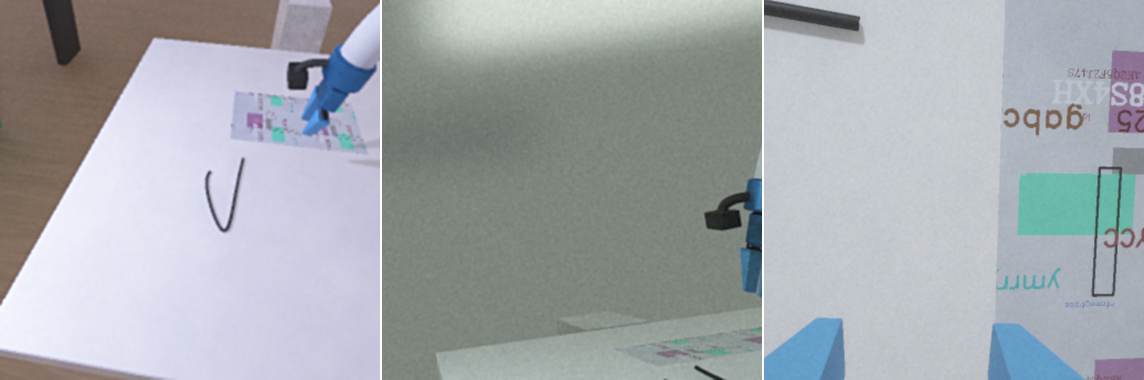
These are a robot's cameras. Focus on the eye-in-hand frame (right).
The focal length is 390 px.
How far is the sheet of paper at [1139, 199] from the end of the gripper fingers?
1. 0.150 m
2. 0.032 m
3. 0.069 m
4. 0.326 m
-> 1
